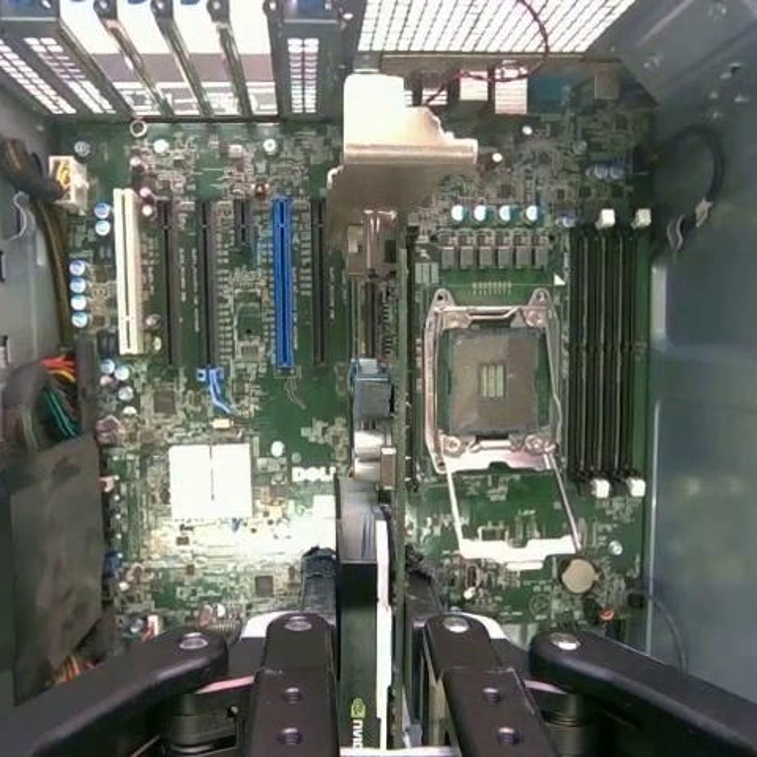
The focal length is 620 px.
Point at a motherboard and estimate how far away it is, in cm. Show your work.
Position in the image: (218, 300)
Edge pixels: (100, 380), (645, 354)
Apparent size = √((645 − 100)² + (380 − 354)²) = 546 px
Real size ≈ 30.3 cm
Depth = focal length × real size ÷ apparent size = 620 × 30.3 ÷ 546 = 34.4 cm
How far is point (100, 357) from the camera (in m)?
0.335
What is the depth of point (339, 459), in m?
0.349
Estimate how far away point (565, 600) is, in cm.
36.2
